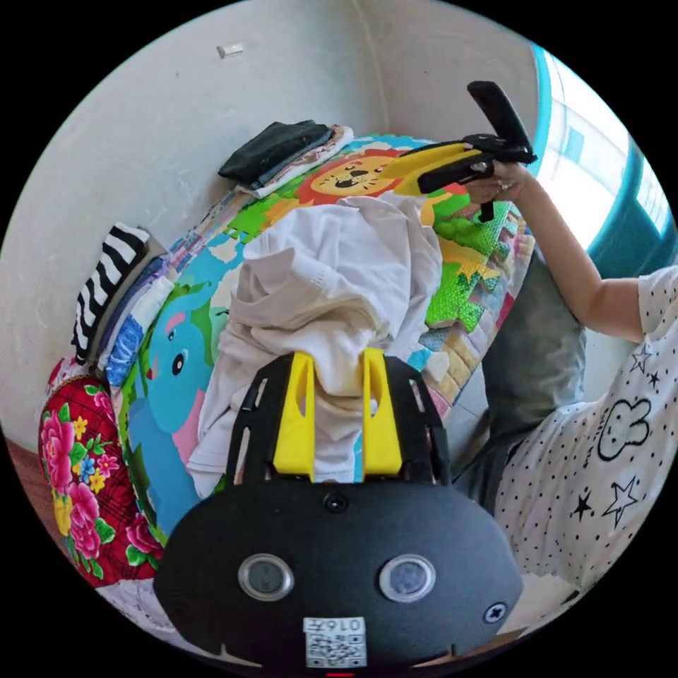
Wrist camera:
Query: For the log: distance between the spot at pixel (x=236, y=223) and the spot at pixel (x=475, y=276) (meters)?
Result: About 0.679 m.
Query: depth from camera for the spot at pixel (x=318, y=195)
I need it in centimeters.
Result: 44.6 cm, roughly.
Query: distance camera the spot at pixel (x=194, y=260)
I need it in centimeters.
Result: 51.3 cm from the camera.
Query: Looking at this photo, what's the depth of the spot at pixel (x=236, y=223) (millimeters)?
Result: Its depth is about 522 mm.
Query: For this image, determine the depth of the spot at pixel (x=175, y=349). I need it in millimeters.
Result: I'd say 379 mm.
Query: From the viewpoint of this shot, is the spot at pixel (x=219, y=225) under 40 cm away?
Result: No
